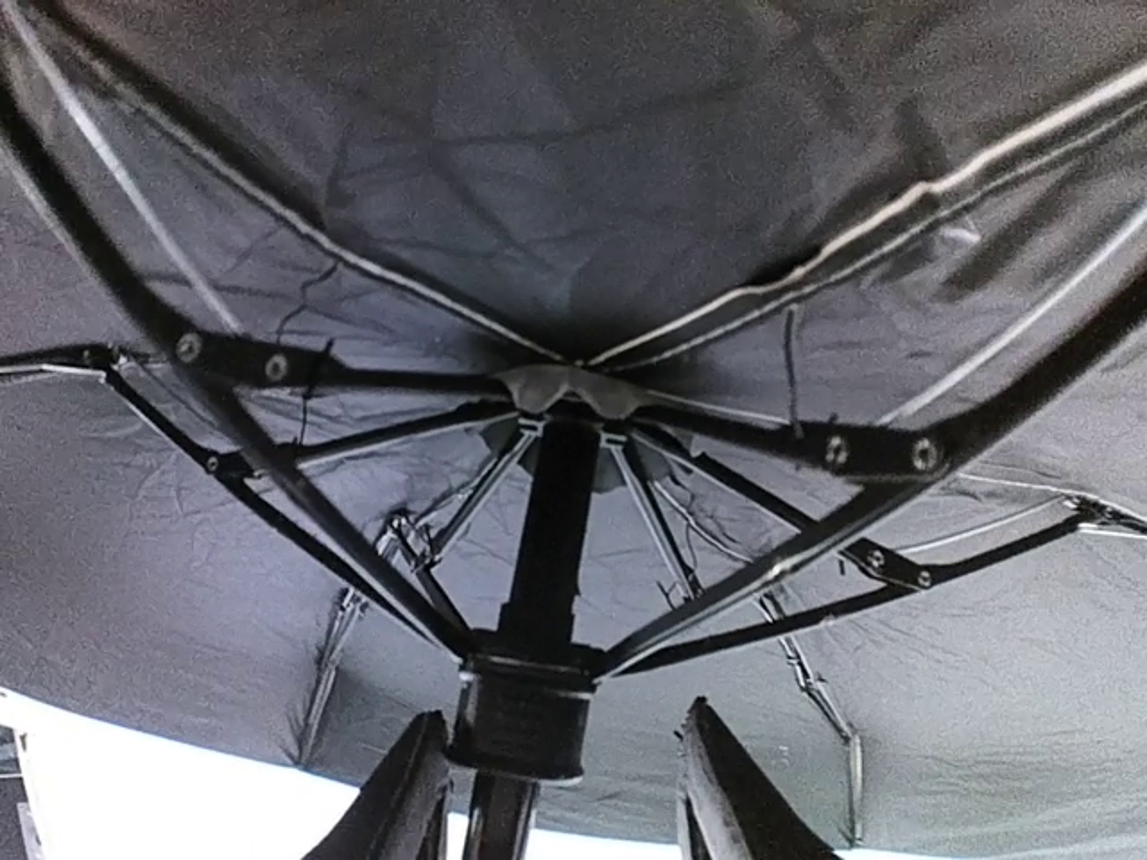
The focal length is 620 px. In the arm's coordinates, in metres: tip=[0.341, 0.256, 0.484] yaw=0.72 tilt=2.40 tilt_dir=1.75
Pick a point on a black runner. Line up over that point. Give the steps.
Black runner: pixel (522, 708)
Spot straight below the gripper: (565, 738)
Error right in the image: about -0.005 m
Error up in the image: about -0.004 m
Image right, in the arm's axes = (cos(yaw), sin(yaw)) = (cos(0.72), sin(0.72)) = (0.752, 0.659)
Image up, in the arm's axes = (-sin(yaw), cos(yaw)) = (-0.659, 0.752)
Move = error right * image right + error up * image up = -0.005 * (0.752, 0.659) + (-0.004) * (-0.659, 0.752) = (-0.001, -0.006) m
New position = tip + move = (0.341, 0.256) + (-0.001, -0.006) = (0.340, 0.250) m
Length of the move = sqrt((-0.001)^2 + (-0.006)^2) = 0.006 m
Lined up before the move (within 0.02 m)? 0.006 < 0.02, so yes
